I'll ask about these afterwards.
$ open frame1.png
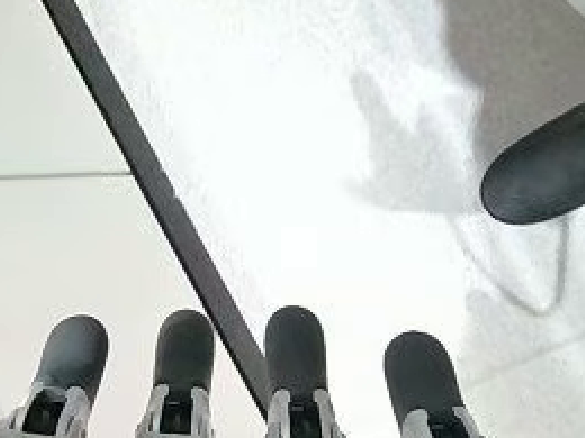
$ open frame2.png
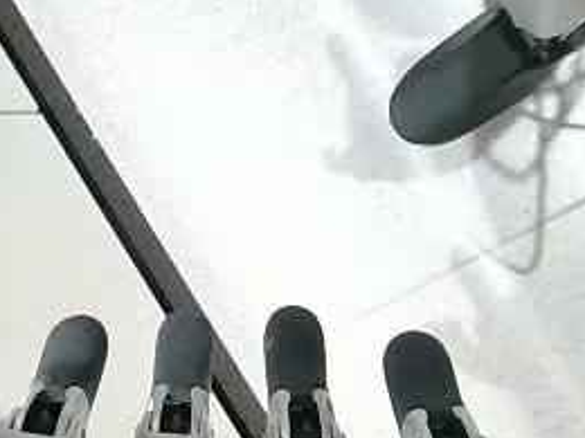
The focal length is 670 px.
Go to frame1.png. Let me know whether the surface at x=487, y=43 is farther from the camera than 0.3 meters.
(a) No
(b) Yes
(b)
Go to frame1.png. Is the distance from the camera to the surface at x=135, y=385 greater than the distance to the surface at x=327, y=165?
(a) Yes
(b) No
(b)
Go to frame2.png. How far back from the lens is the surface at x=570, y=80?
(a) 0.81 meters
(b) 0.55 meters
(b)
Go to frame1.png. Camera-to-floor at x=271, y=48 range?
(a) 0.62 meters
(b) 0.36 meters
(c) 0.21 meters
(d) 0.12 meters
(a)
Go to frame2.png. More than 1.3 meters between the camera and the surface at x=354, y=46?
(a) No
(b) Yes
(a)
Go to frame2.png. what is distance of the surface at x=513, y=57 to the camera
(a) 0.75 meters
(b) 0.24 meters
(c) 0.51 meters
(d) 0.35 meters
(c)
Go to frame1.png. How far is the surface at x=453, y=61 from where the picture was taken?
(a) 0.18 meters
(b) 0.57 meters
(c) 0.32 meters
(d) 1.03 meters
(b)
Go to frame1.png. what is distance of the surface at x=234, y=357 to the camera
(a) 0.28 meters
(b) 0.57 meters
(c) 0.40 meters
(b)
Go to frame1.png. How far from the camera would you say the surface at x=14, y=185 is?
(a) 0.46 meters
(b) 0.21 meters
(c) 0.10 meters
(a)
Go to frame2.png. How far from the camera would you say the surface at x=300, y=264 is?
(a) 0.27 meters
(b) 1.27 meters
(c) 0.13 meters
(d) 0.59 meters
(d)
